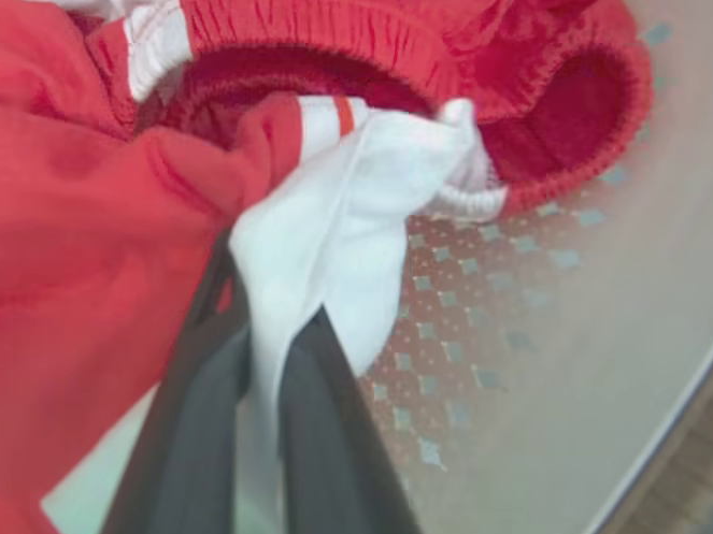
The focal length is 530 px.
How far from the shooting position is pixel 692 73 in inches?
4.85

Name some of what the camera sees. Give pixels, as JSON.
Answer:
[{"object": "basket floor", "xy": [712, 105]}, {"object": "clothing", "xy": [14, 159]}]

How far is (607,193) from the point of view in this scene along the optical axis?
0.440ft

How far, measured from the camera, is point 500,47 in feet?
0.47

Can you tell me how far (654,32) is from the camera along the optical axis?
0.13 m

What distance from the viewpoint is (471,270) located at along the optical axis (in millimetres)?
156

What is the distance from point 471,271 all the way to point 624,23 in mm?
73

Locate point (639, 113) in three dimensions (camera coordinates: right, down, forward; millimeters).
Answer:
(66, -36, 129)

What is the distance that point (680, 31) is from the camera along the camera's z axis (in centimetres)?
12.5

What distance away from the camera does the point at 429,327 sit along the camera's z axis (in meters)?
0.16

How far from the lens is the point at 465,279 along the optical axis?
157 mm

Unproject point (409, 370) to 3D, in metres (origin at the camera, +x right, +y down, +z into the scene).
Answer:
(0.015, 0.030, 0.161)
